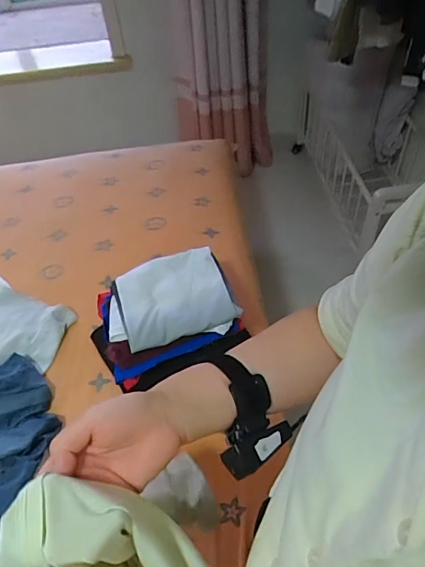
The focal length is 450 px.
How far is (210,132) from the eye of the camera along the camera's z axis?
2.005 meters

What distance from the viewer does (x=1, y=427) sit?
909 millimetres

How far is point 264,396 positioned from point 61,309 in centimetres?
79.5

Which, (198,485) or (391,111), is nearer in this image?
(198,485)

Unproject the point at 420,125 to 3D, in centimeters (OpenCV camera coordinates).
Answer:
(79.7, -60.6, 171.8)

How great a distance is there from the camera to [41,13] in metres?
2.201

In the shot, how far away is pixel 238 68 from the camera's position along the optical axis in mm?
1833

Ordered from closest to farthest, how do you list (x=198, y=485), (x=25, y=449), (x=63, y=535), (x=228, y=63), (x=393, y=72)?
(x=63, y=535)
(x=198, y=485)
(x=25, y=449)
(x=393, y=72)
(x=228, y=63)

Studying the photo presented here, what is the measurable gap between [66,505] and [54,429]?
0.608 metres

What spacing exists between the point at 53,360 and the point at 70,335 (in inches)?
2.64

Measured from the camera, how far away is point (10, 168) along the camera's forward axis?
1.455 m

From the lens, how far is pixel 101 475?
1.194 ft

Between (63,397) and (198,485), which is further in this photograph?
(63,397)

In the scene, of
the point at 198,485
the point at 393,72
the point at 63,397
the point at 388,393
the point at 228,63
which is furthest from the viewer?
the point at 228,63

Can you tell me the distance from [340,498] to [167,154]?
1.328 meters

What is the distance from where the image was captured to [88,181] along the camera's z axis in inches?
54.69

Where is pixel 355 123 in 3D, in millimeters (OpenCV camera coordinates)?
(550, -616, 1722)

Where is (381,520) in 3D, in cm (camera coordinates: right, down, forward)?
(8.4, 11.8, 22.4)

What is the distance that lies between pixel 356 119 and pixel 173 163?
0.776 meters

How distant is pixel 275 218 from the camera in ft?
6.083

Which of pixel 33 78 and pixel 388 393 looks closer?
pixel 388 393

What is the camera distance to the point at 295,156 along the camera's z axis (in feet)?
6.828

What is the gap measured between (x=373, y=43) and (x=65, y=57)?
1.350 metres
